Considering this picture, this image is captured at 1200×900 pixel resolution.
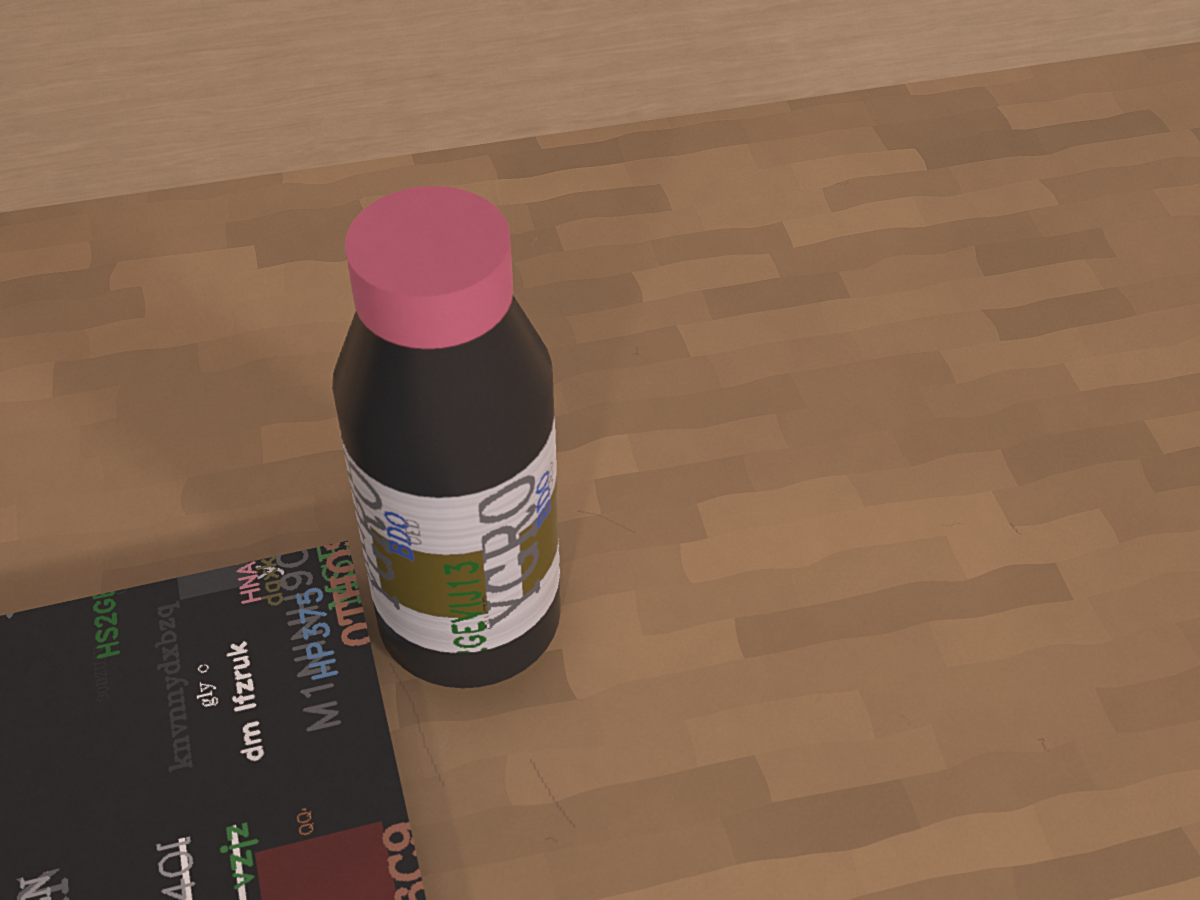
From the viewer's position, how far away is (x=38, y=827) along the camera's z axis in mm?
323

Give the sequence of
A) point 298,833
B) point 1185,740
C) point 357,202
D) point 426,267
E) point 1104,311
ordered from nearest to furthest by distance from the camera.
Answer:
1. point 426,267
2. point 298,833
3. point 1185,740
4. point 1104,311
5. point 357,202

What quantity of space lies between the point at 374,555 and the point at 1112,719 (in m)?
0.170

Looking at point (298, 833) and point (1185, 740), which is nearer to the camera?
point (298, 833)

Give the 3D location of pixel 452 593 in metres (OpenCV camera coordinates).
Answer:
(-0.031, 0.030, 0.328)

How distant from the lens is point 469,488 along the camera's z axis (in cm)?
30.2

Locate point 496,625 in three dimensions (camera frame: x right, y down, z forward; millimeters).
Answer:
(-23, 39, 340)

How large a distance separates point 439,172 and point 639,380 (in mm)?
106

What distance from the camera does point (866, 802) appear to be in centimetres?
33.8

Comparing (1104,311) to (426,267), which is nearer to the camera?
(426,267)

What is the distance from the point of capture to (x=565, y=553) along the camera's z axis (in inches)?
15.03

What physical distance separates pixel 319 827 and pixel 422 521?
7.0 cm

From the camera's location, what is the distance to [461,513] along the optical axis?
12.11 inches

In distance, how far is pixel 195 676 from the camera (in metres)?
0.347

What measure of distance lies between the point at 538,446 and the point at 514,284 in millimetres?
144

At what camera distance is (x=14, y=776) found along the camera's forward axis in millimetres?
331

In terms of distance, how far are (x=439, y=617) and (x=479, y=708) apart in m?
0.030

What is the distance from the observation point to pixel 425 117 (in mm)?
1742

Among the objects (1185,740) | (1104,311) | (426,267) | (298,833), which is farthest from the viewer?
(1104,311)

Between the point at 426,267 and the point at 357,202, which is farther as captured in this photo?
the point at 357,202

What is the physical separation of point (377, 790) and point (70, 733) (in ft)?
0.228

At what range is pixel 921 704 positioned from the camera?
354 mm

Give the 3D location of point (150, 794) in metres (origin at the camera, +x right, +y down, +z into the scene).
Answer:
(-0.095, 0.073, 0.328)
